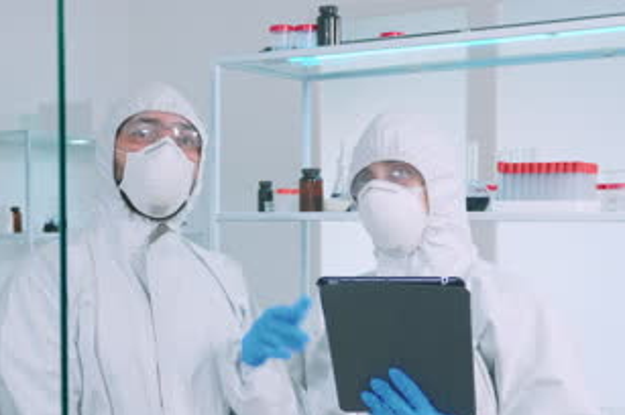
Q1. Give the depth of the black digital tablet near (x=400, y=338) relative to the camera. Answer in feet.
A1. 7.8 ft

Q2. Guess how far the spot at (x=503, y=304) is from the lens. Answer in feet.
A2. 8.4 ft

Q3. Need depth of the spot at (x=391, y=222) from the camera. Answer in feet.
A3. 8.5 ft

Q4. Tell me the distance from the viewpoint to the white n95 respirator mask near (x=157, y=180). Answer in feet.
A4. 8.2 ft

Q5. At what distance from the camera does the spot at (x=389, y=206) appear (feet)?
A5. 8.5 ft

